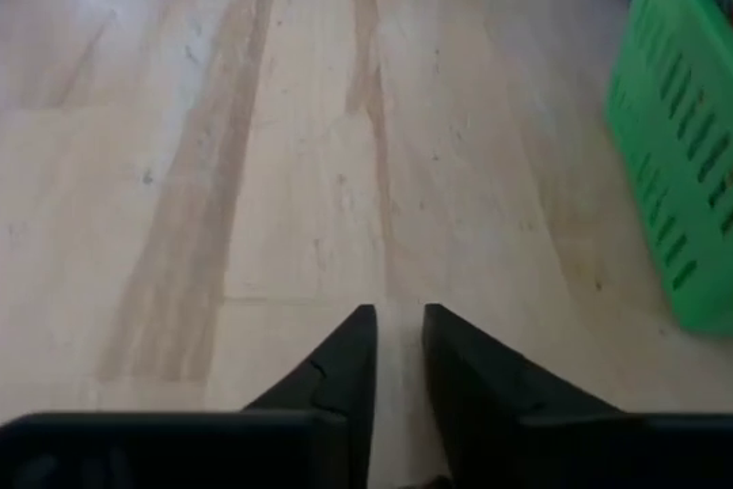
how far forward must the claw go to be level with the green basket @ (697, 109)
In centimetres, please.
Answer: 2.5 cm
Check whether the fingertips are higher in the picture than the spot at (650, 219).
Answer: no
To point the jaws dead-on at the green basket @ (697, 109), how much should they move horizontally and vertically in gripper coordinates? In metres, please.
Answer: 0.080 m to the right, then 0.049 m up
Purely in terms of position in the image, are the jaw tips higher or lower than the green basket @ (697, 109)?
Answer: lower
